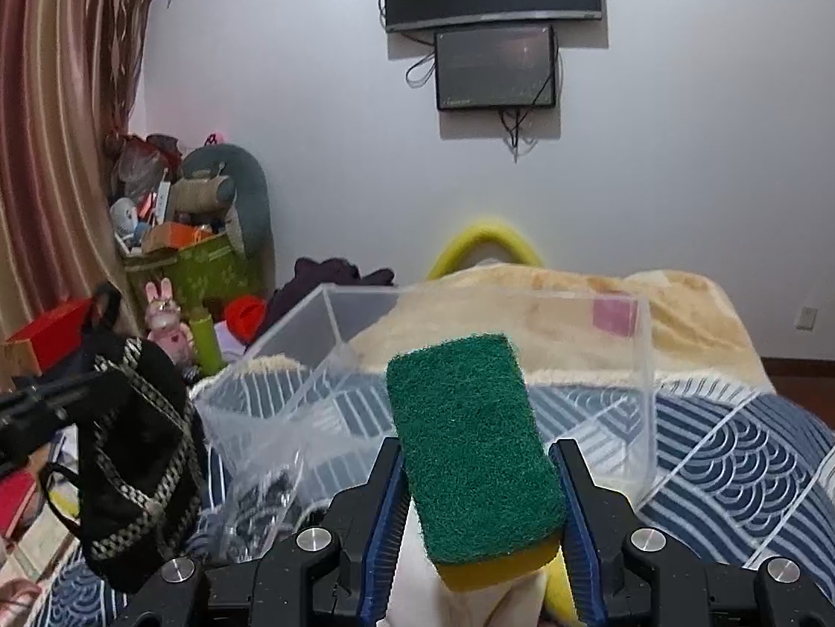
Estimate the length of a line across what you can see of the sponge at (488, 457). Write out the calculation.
Physical size ≈ 3.2 cm
Edge pixels: (408, 480), (541, 443)
Size in the image = √((541 - 408)² + (480 - 443)²) = 138 px
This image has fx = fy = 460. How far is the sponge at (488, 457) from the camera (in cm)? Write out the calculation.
Distance = focal length · physical size / size in the image = 460 · 3.2 / 138 = 10.7 cm
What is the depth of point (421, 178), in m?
1.57
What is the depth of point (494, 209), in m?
1.57
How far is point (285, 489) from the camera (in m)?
0.22
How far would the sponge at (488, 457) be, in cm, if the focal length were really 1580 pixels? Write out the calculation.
Distance = focal length · physical size / size in the image = 1580 · 3.2 / 138 = 36.6 cm
